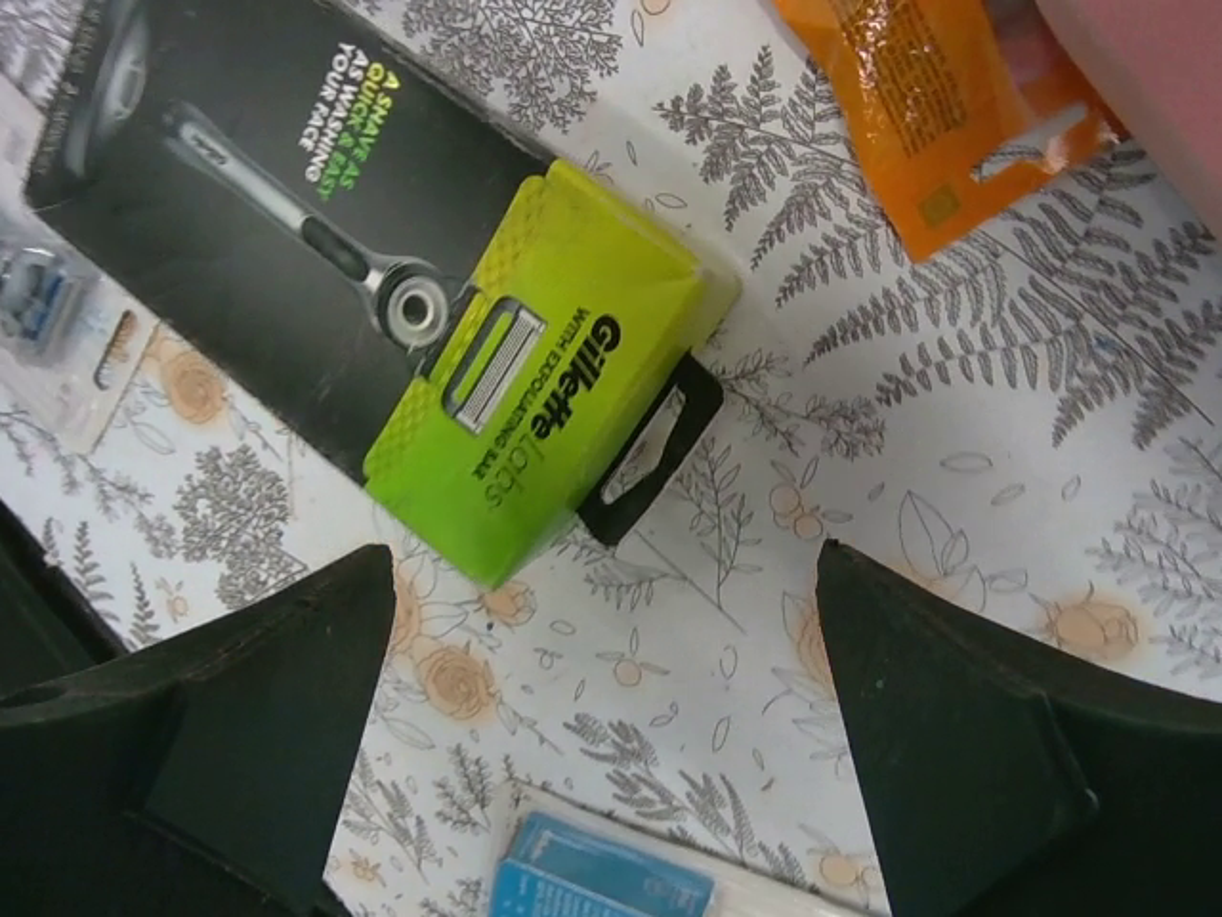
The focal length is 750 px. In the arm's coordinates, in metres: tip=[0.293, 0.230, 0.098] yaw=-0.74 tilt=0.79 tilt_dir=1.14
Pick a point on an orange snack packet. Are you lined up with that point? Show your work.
Orange snack packet: at (940, 81)
Spot straight below the gripper: (689, 496)
Offset right in the image ≈ 0.064 m
Offset up in the image ≈ 0.107 m
Image right, in the arm's axes = (cos(yaw), sin(yaw)) = (cos(-0.74), sin(-0.74)) = (0.738, -0.674)
Image up, in the arm's axes = (-sin(yaw), cos(yaw)) = (0.674, 0.738)
Move = offset right * image right + offset up * image up = 0.064 * (0.738, -0.674) + 0.107 * (0.674, 0.738) = (0.119, 0.036) m
Target = tip + move = (0.293, 0.230) + (0.119, 0.036) = (0.412, 0.266) m
Distance to move = sqrt(0.119^2 + 0.036^2) = 0.124 m
Lined up (within 0.02 m)? 0.124 >= 0.02, so no
